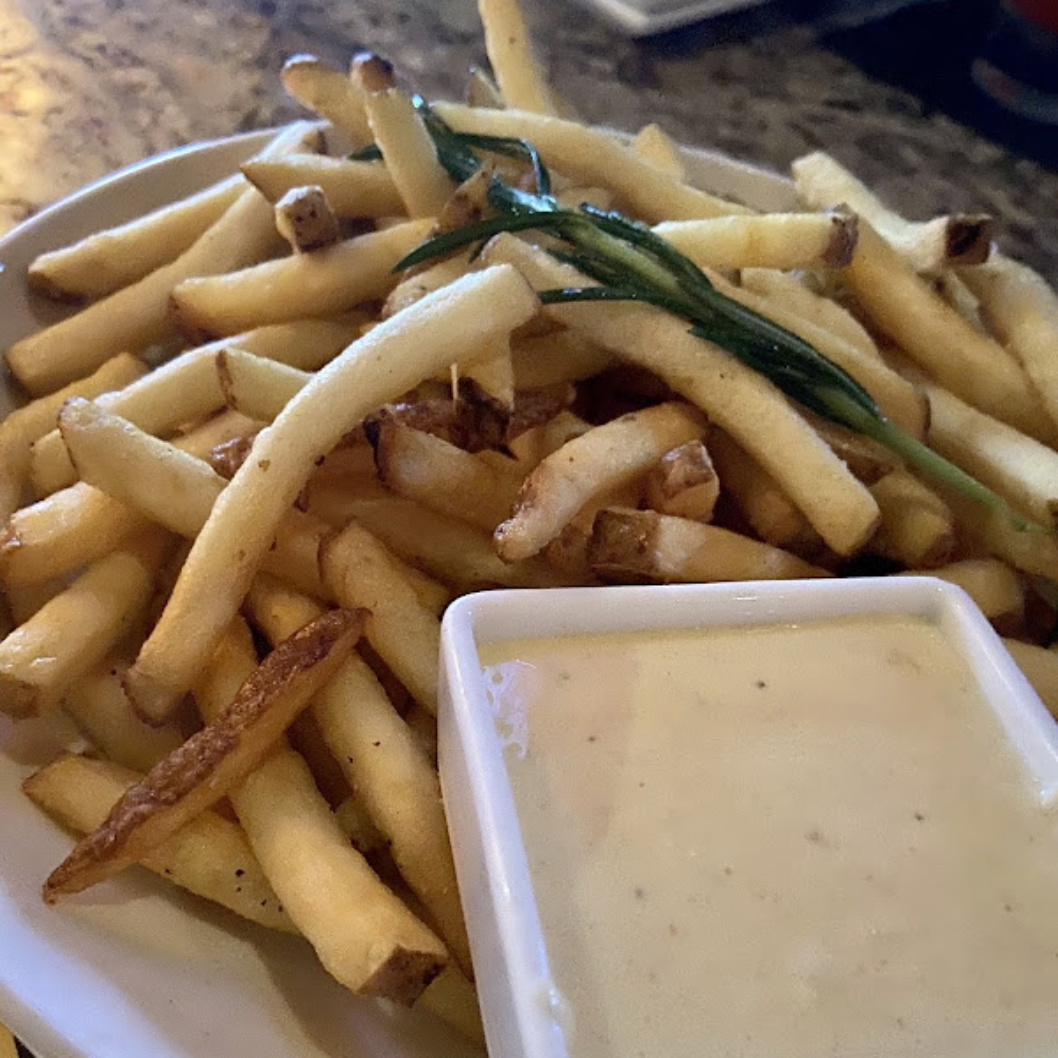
**Question:** Does the point at (880, 838) or the rosemary sprig sit farther from the camera? Reply in plain English.
**Answer:** The rosemary sprig is the farther one.

**Question:** Find the distance between the french fry @ (297, 459) and the camera. Reply in plain English.
**Answer:** The camera is 23.6 cm from the french fry @ (297, 459).

**Question:** The point at (383, 267) further away than the point at (921, 704)? Return a boolean.
**Answer:** True

**Question:** how far is it the french fry @ (297, 459) to the rosemary sprig @ (679, 295)
Reply in plain English.
**Answer:** roughly 6.7 cm

**Question:** In this picture, how far from the camera is the point at (473, 745)? Reply in plain English.
**Answer:** Approximately 21.2 cm.

